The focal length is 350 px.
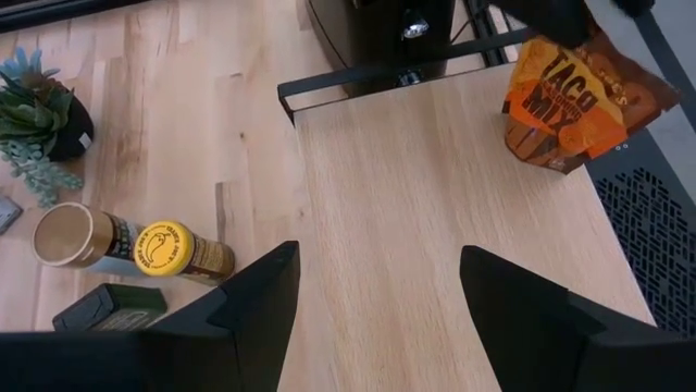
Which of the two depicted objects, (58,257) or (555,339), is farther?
(58,257)

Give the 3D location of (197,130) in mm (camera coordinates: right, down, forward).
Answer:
(-200, -90, 462)

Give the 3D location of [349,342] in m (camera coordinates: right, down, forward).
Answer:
(0.000, 0.092, 0.226)

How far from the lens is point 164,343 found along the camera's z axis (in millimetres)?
39

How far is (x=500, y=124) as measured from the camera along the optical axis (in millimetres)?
261

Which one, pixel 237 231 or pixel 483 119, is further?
pixel 237 231

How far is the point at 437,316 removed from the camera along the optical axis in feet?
0.74

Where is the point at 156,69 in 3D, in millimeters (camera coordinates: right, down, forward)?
(-277, -186, 501)

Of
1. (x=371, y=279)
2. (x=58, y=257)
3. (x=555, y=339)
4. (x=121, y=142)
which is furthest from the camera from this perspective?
(x=121, y=142)

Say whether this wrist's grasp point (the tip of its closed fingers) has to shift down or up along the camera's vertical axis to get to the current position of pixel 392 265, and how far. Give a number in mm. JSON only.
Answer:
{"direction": "down", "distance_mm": 26}

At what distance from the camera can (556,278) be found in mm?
224

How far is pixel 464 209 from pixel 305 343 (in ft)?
0.74

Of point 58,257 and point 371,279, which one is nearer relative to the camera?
point 371,279

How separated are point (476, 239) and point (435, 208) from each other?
34mm

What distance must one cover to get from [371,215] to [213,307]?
191 mm

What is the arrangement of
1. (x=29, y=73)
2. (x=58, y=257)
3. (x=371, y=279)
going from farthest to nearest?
(x=29, y=73) → (x=58, y=257) → (x=371, y=279)

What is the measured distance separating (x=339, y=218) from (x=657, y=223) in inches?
21.48

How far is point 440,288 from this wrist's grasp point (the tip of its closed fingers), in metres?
0.14

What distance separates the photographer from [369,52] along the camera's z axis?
35.2 centimetres

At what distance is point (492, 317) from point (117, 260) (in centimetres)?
36.8

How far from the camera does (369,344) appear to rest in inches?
8.84

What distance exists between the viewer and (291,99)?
10.73 inches

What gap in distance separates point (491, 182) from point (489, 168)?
0.035ft

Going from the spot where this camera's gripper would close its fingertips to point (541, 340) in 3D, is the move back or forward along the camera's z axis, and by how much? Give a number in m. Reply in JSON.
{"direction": "back", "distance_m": 0.039}

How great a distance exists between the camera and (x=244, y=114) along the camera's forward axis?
0.46 meters

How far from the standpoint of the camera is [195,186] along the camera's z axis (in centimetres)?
43.6

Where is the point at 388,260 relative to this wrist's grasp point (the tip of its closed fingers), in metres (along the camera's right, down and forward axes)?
(0.016, 0.023, 0.130)
